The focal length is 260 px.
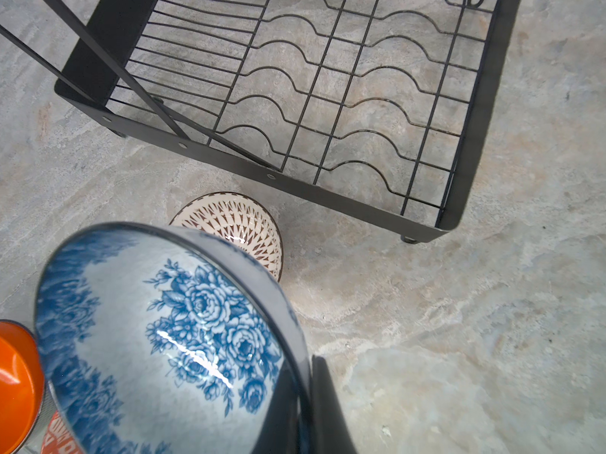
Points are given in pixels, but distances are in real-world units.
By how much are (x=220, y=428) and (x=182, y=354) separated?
3.9 cm

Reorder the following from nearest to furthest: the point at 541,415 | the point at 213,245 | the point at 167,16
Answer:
the point at 213,245 < the point at 541,415 < the point at 167,16

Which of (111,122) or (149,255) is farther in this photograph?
(111,122)

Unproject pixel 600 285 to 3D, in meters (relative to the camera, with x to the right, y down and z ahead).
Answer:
(0.272, 0.050, 0.232)

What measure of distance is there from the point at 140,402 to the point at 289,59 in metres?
0.32

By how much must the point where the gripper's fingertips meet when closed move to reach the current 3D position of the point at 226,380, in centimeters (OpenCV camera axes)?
(-3.9, 2.4, 3.8)

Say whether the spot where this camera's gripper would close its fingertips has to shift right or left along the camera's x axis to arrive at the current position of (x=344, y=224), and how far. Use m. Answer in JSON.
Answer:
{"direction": "right", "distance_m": 0.044}

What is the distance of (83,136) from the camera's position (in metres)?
0.33

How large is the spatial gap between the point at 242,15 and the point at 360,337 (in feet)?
1.27

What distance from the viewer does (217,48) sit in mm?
322

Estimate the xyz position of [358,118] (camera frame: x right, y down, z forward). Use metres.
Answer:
(0.060, -0.112, 0.279)

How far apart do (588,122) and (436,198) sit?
169 millimetres

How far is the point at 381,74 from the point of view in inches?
10.98

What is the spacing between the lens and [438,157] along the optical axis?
0.881 feet

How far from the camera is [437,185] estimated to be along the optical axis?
0.27 m

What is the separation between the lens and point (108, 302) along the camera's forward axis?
11.9cm

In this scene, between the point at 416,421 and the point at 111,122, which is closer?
the point at 416,421

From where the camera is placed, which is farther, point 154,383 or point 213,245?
point 154,383

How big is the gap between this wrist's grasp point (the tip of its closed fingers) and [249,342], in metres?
0.04

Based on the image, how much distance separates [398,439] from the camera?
23.0 centimetres

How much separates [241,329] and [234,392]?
0.03 metres

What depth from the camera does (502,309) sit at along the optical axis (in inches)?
9.38

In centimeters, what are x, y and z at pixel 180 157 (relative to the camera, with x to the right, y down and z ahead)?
(-14.9, -7.9, 30.9)

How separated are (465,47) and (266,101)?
22.3 centimetres

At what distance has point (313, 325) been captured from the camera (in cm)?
25.7

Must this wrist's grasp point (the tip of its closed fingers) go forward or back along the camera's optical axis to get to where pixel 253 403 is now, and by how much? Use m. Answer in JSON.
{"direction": "forward", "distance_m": 0.030}

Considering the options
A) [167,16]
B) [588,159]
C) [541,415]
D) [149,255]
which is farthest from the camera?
[167,16]
